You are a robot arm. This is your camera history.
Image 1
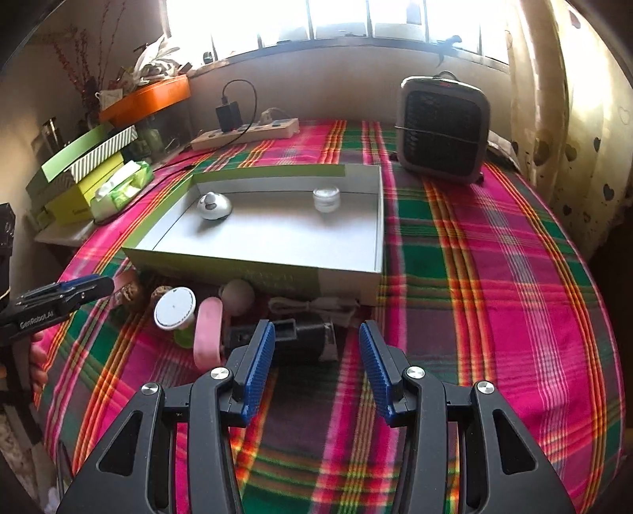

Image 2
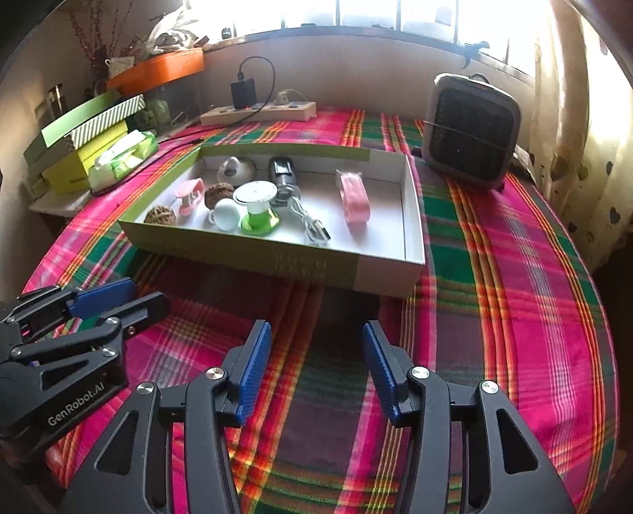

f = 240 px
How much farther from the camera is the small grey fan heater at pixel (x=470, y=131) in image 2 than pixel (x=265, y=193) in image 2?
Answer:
Along the depth axis, the small grey fan heater at pixel (x=470, y=131) in image 2 lies beyond pixel (x=265, y=193) in image 2 by 29 millimeters.
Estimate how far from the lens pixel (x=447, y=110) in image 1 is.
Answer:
Looking through the camera, pixel (x=447, y=110) in image 1 is about 205 millimeters away.
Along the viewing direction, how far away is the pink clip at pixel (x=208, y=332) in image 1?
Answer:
The pink clip at pixel (x=208, y=332) in image 1 lies at roughly 138 millimeters from the camera.
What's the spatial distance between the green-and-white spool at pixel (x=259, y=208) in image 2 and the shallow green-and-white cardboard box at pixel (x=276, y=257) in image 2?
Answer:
The Euclidean distance from the green-and-white spool at pixel (x=259, y=208) in image 2 to the shallow green-and-white cardboard box at pixel (x=276, y=257) in image 2 measures 54 millimeters.
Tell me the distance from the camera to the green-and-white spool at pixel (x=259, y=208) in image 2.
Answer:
The green-and-white spool at pixel (x=259, y=208) in image 2 is at a depth of 177 millimeters.
